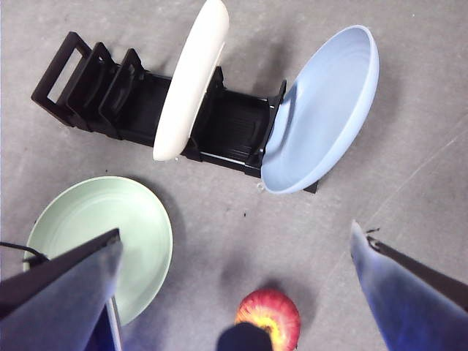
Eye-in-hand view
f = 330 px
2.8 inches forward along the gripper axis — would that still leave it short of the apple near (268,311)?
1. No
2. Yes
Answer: 2.
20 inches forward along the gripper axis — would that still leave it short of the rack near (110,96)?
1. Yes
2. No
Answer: 2.
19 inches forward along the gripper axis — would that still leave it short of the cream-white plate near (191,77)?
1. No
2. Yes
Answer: 1.
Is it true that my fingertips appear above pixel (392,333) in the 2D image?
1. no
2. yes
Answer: 2.
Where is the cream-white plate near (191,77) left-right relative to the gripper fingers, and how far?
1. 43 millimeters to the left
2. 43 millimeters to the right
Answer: 1.
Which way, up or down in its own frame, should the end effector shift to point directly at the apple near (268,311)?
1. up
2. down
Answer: 2.
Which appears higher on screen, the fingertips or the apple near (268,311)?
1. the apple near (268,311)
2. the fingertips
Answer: 2.
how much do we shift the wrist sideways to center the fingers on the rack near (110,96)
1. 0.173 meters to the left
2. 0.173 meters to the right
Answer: 1.
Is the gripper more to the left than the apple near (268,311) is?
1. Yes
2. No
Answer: 1.
